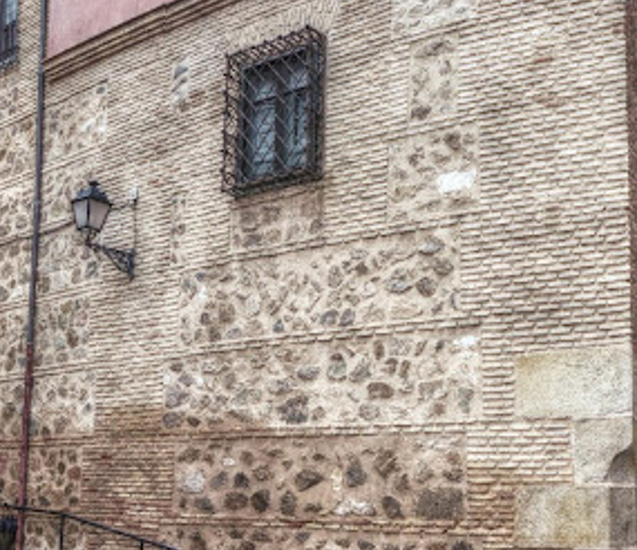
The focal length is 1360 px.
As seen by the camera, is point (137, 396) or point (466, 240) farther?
point (137, 396)

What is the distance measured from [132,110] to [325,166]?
96.7 inches

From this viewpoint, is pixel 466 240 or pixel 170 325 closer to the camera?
pixel 466 240

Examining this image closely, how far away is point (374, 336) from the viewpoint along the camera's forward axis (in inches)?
396

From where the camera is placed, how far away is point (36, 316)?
1274 centimetres

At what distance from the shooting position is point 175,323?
11.4m

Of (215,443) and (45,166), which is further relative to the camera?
(45,166)

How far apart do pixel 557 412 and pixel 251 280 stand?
2.88 m

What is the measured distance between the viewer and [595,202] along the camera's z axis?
9.13 meters

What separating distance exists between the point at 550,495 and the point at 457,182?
7.41 ft

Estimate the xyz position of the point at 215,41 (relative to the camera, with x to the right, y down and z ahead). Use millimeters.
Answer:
(-880, -2000, 11528)

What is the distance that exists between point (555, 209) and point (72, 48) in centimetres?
561

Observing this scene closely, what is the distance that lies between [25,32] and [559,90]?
21.1 ft

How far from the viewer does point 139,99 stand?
1213 centimetres

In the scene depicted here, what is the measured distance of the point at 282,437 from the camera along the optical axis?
34.3 ft

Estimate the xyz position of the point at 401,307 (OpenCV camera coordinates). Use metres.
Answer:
(0.60, 0.23, 9.92)

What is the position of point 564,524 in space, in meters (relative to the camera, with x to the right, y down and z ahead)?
(1.59, 1.61, 9.00)

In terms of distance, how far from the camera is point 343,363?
1022 cm

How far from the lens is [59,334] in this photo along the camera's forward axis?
12.4 meters

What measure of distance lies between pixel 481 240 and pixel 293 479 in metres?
2.36

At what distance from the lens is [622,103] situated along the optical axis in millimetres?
9138
